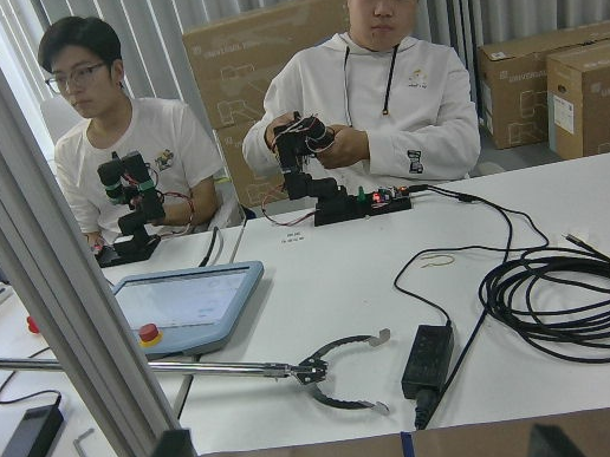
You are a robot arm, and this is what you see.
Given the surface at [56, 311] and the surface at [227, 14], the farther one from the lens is the surface at [227, 14].
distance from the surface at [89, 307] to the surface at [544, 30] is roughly 3.22 m
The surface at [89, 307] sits 0.44 m from the camera.
